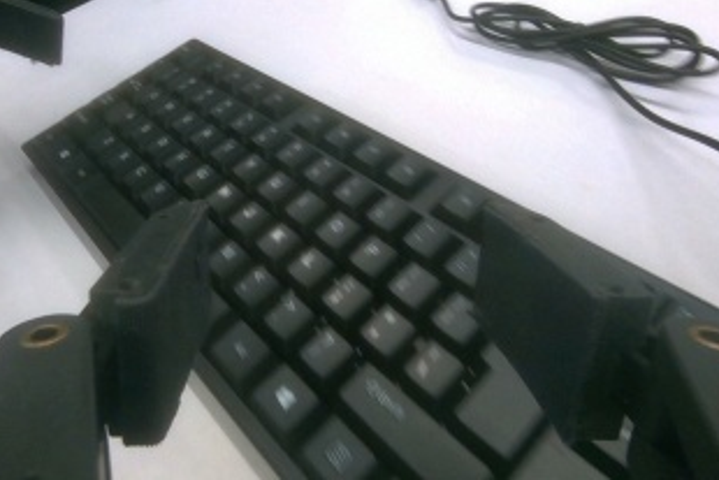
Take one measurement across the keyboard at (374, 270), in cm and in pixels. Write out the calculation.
True size: about 12.5 cm
Endpoints: (217, 395), (481, 186)
Size in the image = sqrt((481 - 217)^2 + (395 - 186)^2) = 337 px
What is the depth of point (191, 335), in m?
0.085
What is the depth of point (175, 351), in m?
0.077
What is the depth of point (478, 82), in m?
0.278
